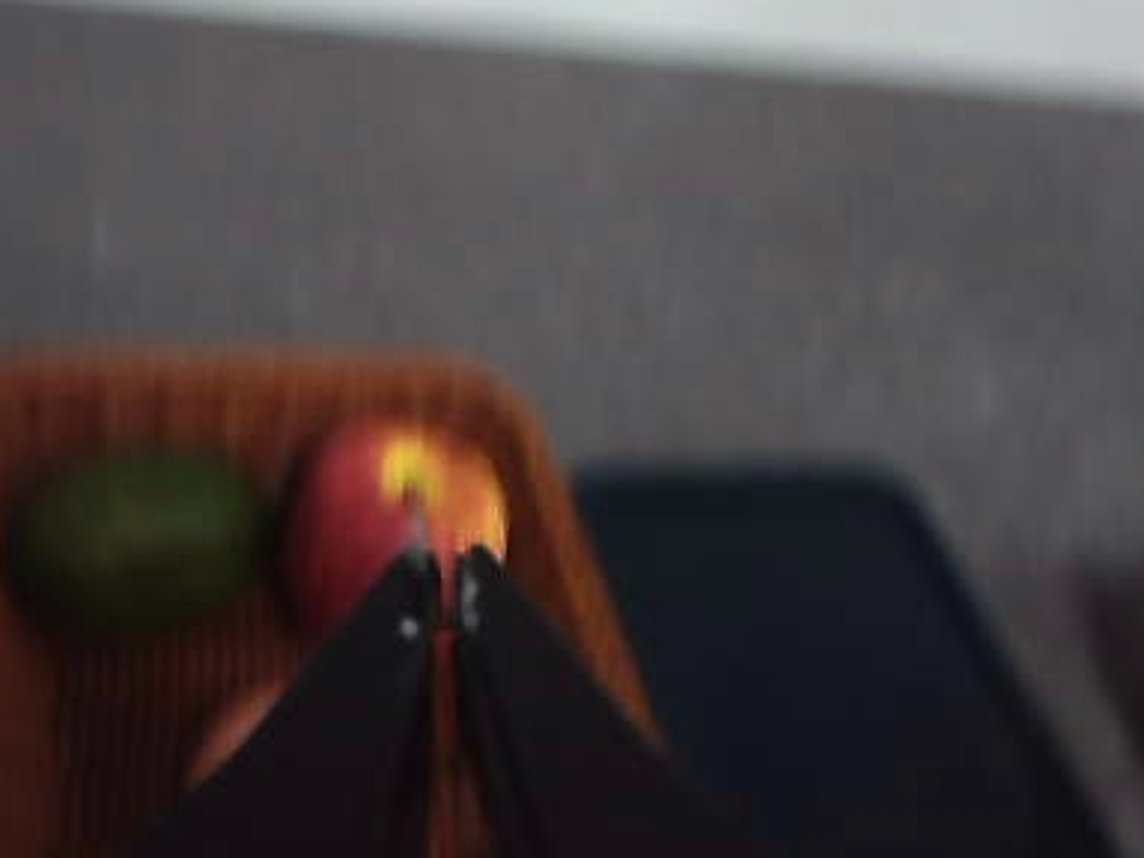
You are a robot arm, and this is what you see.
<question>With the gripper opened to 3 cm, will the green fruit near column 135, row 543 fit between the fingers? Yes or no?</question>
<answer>no</answer>
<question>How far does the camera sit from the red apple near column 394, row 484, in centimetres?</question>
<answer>43.3 cm</answer>
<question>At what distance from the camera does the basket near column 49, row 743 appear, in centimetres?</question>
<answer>40.9 cm</answer>
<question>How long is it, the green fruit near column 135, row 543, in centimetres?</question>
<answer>7.7 cm</answer>
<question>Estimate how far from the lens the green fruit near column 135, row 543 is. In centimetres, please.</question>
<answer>40.8 cm</answer>
